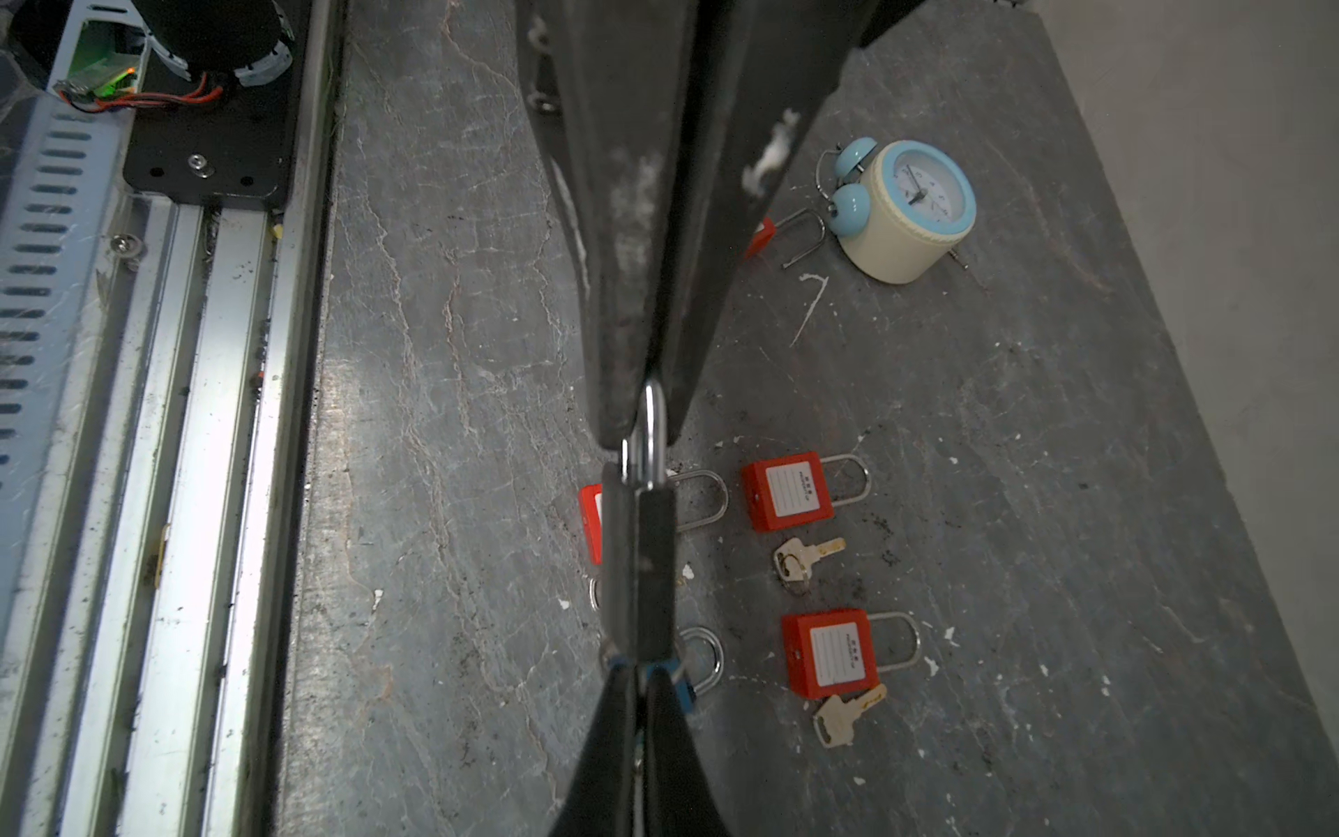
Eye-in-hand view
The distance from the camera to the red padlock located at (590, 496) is 10 inches.
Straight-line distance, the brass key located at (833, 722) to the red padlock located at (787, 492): 5 inches.
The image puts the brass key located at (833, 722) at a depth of 11 inches.
